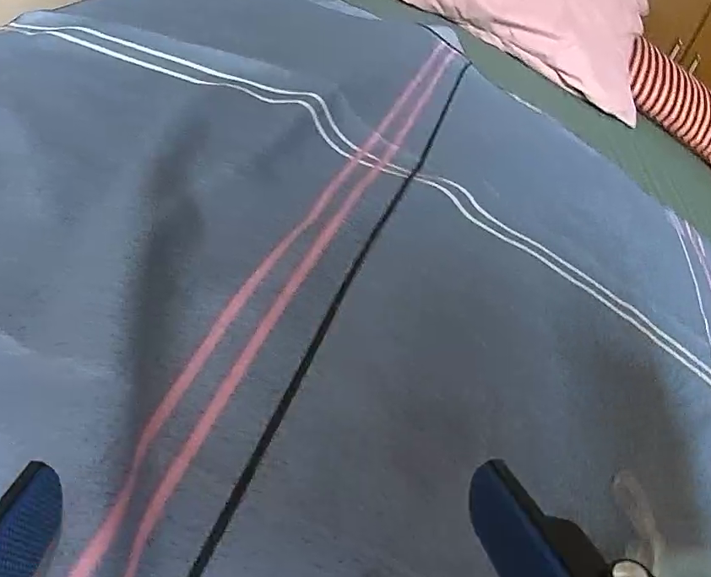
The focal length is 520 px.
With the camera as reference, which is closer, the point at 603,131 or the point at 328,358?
the point at 328,358

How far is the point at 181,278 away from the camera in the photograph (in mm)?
194

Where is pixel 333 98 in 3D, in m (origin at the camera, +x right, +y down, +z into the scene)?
(-0.011, -0.124, 0.323)

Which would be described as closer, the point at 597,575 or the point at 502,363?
the point at 597,575

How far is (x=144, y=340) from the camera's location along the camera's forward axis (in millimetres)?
163

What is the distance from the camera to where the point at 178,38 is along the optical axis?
13.47 inches

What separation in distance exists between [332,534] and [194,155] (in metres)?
0.184

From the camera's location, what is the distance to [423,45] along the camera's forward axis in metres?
0.492

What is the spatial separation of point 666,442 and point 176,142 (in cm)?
31.1

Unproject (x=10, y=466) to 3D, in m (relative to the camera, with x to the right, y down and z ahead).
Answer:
(-0.100, 0.052, 0.122)

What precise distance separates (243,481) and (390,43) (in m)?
0.444

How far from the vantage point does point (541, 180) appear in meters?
0.400

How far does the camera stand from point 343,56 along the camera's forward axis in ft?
1.353

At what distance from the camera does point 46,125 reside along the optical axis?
0.757 ft

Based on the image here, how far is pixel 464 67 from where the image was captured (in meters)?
0.513

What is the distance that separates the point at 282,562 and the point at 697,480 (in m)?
0.252

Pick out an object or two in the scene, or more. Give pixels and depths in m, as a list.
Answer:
- blue blanket (201, 254): 0.208 m

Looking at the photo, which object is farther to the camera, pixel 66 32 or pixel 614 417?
pixel 66 32
